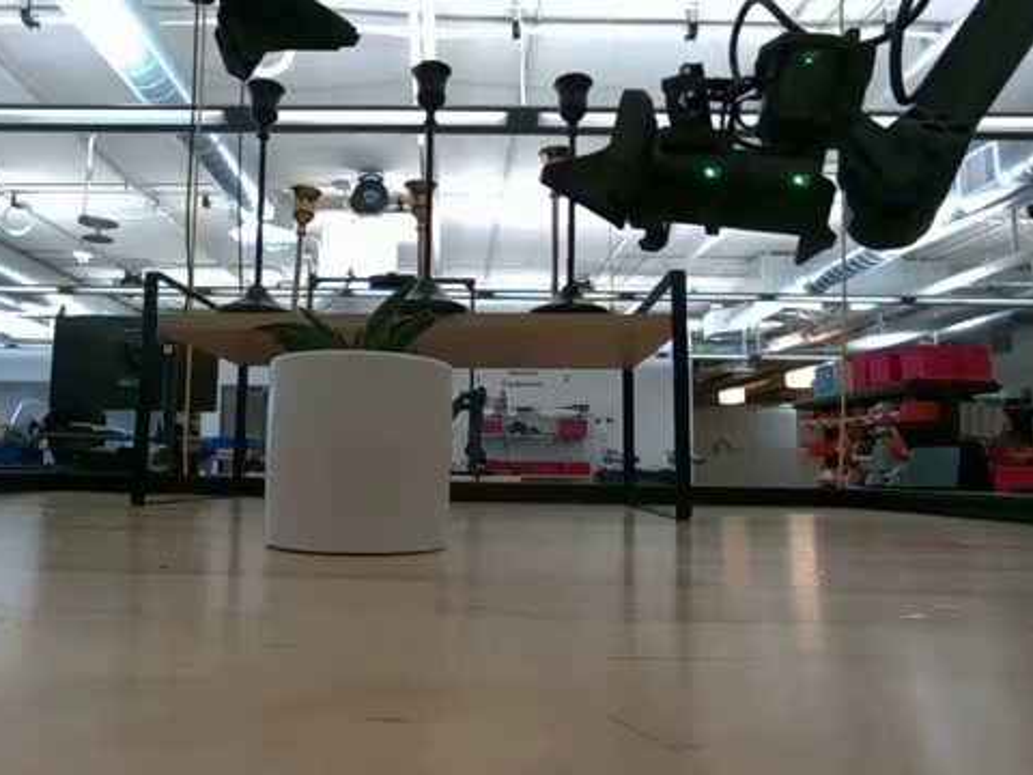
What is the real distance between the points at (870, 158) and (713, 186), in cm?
9.6
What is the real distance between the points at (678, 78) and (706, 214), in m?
0.100
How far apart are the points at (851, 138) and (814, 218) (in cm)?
5.3
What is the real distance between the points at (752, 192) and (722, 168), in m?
0.027
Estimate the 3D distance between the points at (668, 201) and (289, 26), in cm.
28.9
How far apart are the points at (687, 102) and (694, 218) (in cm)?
8.2
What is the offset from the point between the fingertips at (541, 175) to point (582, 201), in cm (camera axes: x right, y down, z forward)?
3.1, 2.5, -1.3
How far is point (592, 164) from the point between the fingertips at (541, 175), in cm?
4.8
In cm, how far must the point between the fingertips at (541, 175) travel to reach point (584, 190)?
5.1
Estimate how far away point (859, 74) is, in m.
0.485
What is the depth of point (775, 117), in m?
0.492
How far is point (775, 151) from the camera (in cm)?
49.6
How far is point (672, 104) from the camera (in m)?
0.525
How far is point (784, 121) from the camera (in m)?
0.491
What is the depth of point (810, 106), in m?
0.481
